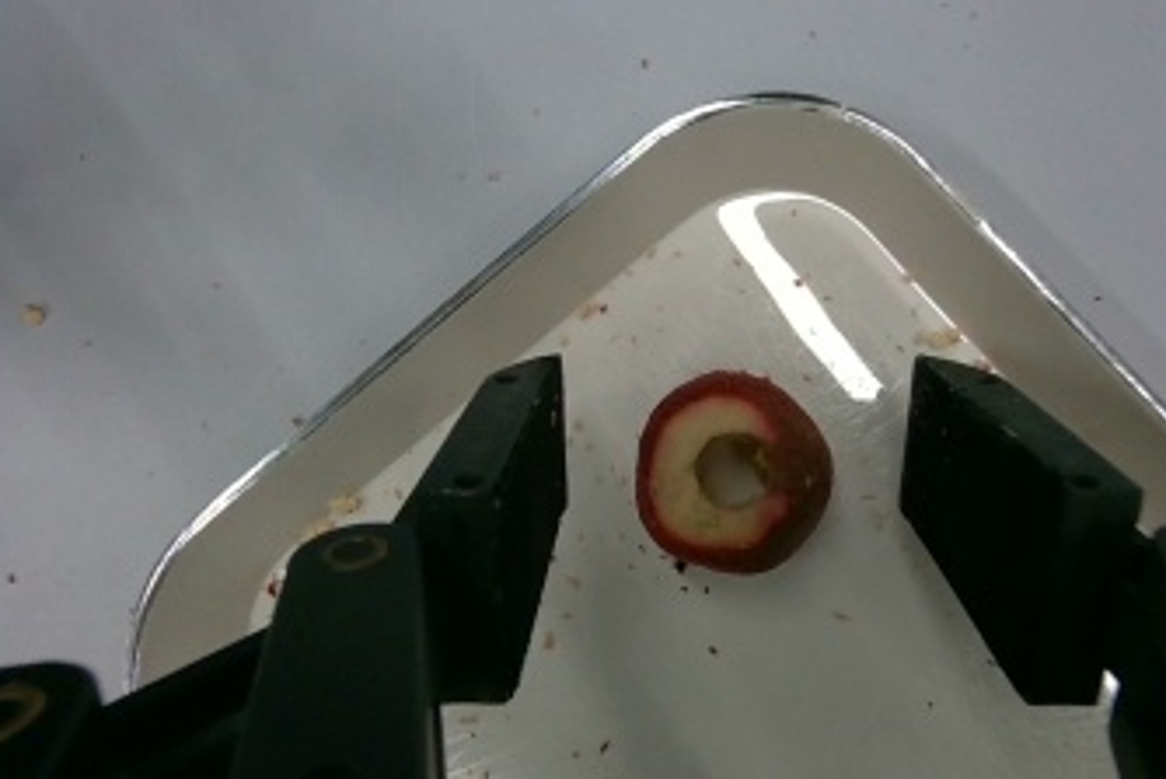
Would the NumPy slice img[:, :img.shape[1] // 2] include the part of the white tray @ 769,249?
no

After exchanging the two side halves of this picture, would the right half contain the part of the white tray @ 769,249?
no

